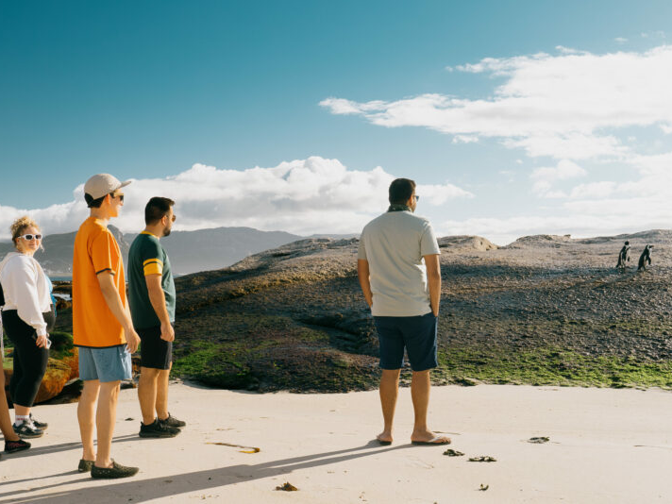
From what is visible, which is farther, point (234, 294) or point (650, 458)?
point (234, 294)

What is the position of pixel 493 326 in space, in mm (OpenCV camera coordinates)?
(2624, 1247, 10236)

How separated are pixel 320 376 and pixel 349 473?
415 centimetres

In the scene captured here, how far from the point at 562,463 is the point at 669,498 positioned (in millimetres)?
758

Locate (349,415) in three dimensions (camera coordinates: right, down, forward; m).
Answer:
(0.14, 1.76, 6.43)

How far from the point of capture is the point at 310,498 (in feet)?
11.6

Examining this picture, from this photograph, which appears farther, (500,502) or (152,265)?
(152,265)

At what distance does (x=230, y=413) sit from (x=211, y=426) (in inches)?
30.1

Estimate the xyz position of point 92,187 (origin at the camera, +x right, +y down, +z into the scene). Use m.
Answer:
(-1.66, -0.44, 3.96)

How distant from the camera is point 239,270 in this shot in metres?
18.3

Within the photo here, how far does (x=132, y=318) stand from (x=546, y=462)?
339 centimetres

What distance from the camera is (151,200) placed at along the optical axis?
506 cm

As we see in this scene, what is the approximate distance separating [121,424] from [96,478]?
1.92m

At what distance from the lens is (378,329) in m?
5.03

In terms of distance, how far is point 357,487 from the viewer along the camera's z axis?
376cm

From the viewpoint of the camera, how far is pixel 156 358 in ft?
16.3

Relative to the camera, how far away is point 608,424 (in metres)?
5.95

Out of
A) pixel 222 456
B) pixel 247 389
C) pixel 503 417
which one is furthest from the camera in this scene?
pixel 247 389

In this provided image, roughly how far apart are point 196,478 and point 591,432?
3.68 metres

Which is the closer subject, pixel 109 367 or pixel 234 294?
pixel 109 367

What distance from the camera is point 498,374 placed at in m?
8.26

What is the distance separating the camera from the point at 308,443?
4.93 metres

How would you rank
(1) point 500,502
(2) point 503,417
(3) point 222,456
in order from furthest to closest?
(2) point 503,417, (3) point 222,456, (1) point 500,502
